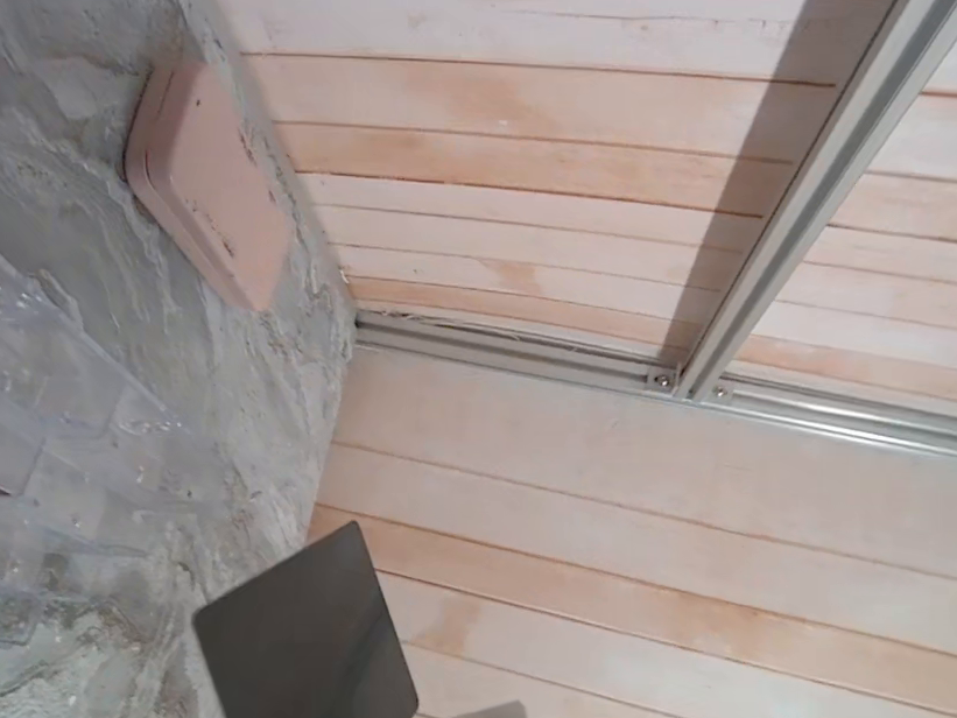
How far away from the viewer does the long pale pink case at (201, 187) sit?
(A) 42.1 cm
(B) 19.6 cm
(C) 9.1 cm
(A) 42.1 cm
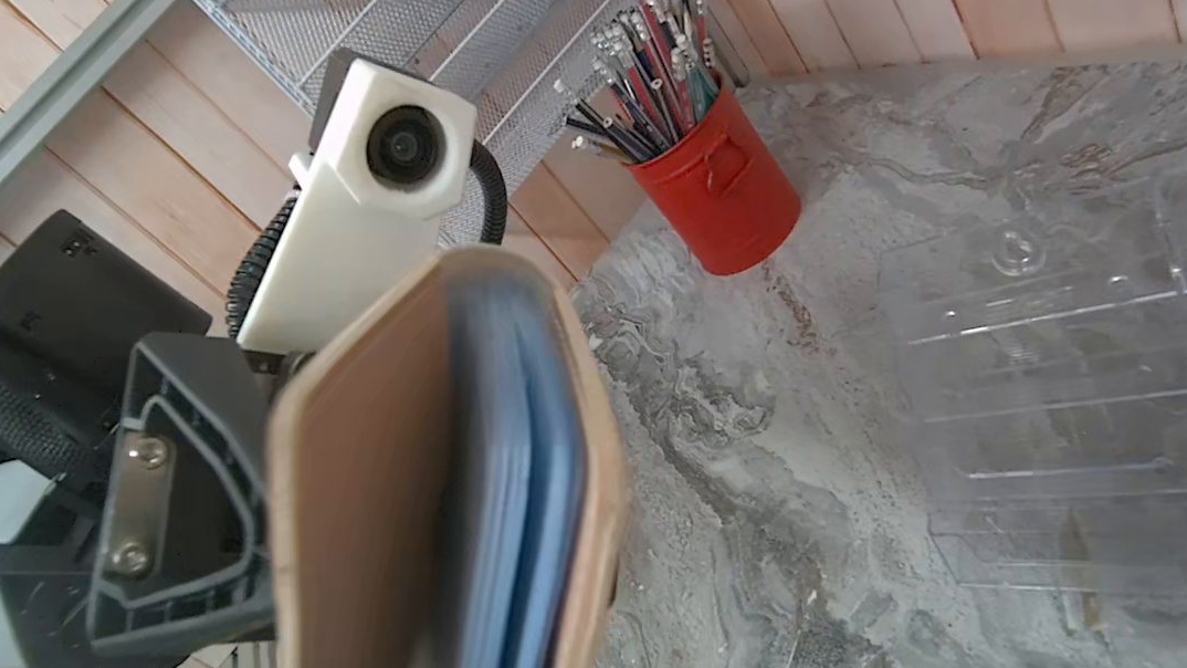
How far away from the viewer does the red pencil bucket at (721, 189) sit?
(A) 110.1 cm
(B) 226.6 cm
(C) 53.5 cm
(C) 53.5 cm
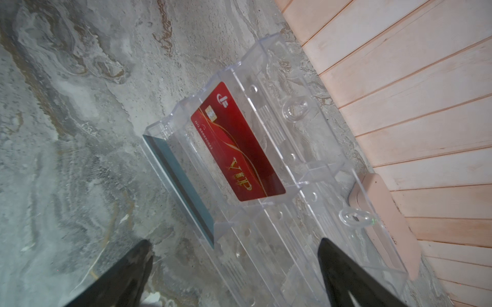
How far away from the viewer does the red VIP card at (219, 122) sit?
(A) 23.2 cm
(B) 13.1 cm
(B) 13.1 cm
